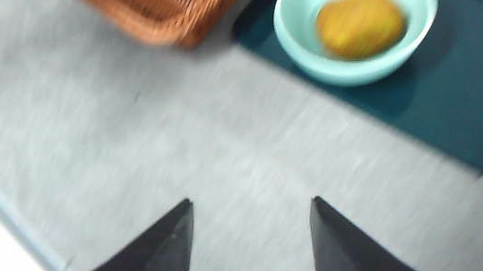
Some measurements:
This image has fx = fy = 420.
- Would the fingertips end up short of the tan fruit if the gripper moved forward exactly 10 centimetres? Answer yes or no.
- Yes.
- Would moving right or moving left take the gripper away from the tan fruit?
- Left.
- To steer the gripper away from the tan fruit, which vertical direction in the image is correct?
- Down.
